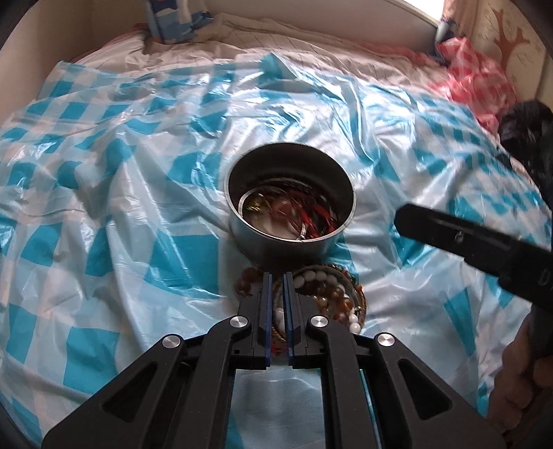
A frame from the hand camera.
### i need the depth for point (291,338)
It's 0.075 meters away.

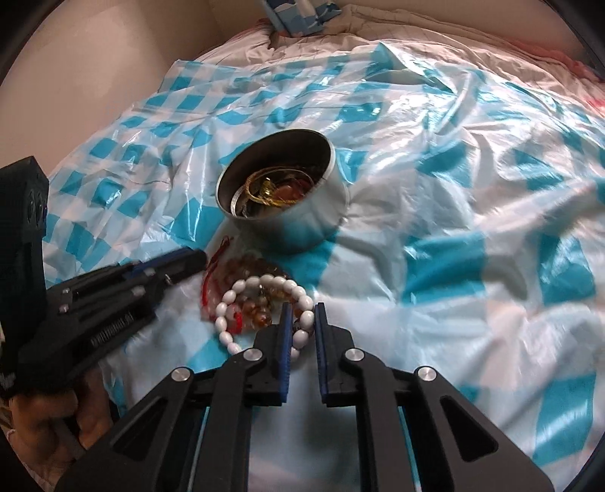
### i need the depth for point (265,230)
It's 0.154 meters away.

